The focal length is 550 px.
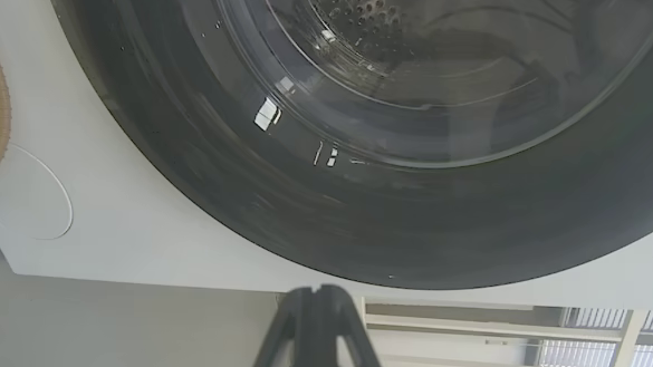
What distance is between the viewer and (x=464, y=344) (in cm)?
163.3

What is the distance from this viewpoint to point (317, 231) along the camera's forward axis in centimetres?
40.1

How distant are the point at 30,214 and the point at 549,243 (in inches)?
17.86

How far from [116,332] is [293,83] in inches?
22.60

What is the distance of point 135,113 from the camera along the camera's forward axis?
375mm

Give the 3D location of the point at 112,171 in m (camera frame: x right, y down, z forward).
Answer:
(-0.180, -0.010, 0.458)

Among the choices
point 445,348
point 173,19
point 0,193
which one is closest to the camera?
point 173,19

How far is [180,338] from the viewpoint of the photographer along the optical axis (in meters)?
0.998

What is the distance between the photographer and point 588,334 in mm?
1406

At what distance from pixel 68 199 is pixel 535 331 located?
1374 millimetres

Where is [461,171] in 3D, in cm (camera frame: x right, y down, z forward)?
(9.7, -0.8, 38.4)

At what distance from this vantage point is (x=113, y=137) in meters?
0.439

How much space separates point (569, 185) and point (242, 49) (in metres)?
0.246

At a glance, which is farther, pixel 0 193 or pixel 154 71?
pixel 0 193

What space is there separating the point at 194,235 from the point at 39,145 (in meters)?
0.150

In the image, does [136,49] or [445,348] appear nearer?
[136,49]

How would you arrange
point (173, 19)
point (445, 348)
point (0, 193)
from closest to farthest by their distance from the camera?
1. point (173, 19)
2. point (0, 193)
3. point (445, 348)

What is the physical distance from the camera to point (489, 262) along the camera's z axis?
390 mm

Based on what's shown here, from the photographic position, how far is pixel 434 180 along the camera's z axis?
1.266ft

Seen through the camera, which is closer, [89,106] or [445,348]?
[89,106]

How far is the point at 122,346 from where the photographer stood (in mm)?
814

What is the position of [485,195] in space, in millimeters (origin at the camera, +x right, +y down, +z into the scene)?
(112, 9, 379)

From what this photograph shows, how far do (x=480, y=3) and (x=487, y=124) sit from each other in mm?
84
